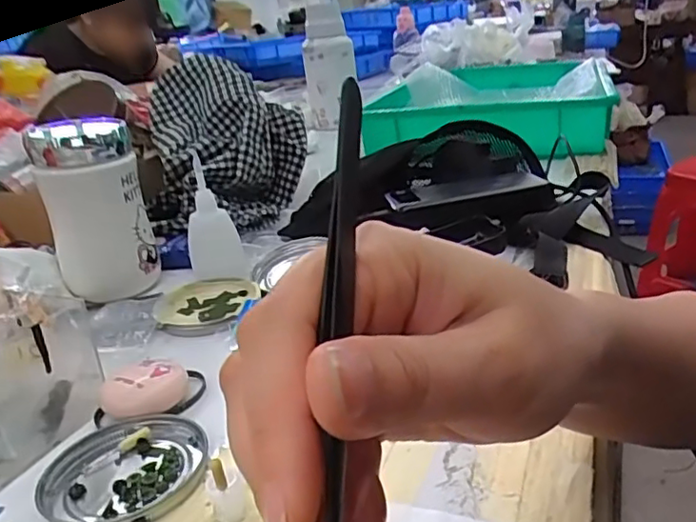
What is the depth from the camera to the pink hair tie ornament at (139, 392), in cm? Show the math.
Edge pixels: (100, 394), (188, 381)
True size parallel to the image plane: about 5.3 cm
Size in pixels = sqrt((188 - 100)^2 + (394 - 381)^2) = 89 px
Focal length: about 610 px
Distance from the camera = focal length * true size / size in pixels = 610 * 5.3 / 89 = 36.3 cm
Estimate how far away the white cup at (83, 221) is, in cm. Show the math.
Edge pixels: (71, 119), (121, 299)
True size parallel to the image plane: about 15.8 cm
Size in pixels = sqrt((121 - 71)^2 + (299 - 119)^2) = 187 px
Distance from the camera = focal length * true size / size in pixels = 610 * 15.8 / 187 = 51.5 cm
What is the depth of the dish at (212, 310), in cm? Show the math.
Edge pixels: (152, 313), (259, 293)
True size parallel to the image plane: about 8.7 cm
Size in pixels = sqrt((259 - 152)^2 + (313 - 293)^2) = 109 px
Distance from the camera = focal length * true size / size in pixels = 610 * 8.7 / 109 = 48.7 cm
